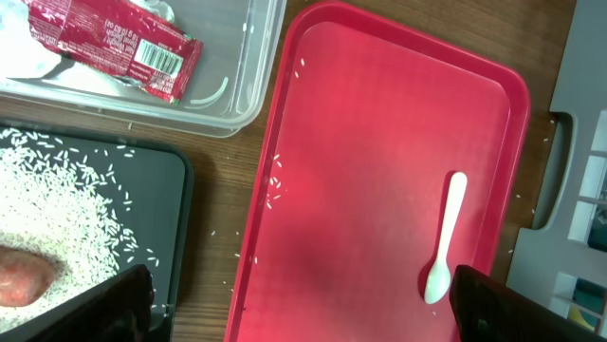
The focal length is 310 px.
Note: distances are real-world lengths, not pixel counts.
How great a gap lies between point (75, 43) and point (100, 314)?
0.701 feet

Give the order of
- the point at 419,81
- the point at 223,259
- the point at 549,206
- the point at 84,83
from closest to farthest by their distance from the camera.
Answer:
the point at 84,83 < the point at 223,259 < the point at 419,81 < the point at 549,206

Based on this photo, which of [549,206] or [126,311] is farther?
[549,206]

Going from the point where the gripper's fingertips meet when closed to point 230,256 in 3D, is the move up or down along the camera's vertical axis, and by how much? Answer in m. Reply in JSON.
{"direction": "down", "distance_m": 0.047}

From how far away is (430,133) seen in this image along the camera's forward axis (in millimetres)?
339

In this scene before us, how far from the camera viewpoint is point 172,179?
270 millimetres

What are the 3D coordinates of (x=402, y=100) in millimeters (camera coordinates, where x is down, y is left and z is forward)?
(-76, -104, 325)

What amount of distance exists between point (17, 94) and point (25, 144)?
0.038 meters

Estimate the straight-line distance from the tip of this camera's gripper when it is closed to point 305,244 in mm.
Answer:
221

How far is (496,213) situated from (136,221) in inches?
15.35

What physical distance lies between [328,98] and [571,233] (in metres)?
0.317

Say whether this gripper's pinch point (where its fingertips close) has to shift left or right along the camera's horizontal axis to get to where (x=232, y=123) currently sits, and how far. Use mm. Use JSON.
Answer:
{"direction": "left", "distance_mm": 63}

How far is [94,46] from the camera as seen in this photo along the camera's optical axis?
21.4 centimetres

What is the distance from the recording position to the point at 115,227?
26.0cm

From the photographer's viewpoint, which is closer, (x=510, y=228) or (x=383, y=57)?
(x=383, y=57)

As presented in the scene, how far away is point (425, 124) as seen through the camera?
0.336 m

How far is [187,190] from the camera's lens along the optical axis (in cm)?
27.4

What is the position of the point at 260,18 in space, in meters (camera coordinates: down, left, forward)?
(-0.135, 0.039, 0.270)

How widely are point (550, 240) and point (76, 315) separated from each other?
458 millimetres

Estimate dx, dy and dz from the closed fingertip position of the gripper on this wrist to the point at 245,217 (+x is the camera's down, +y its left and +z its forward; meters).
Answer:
(0.009, 0.055, 0.199)

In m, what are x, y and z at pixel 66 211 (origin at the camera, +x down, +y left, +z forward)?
(0.032, 0.194, 0.249)

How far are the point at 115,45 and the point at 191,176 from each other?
115 millimetres

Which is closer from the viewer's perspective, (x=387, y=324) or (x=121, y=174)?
(x=121, y=174)

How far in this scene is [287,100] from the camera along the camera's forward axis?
0.954 ft

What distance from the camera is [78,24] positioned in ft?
0.678

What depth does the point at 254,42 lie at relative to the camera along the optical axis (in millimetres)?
272

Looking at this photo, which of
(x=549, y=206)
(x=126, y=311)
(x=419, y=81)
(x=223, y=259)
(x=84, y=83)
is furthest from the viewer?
(x=549, y=206)
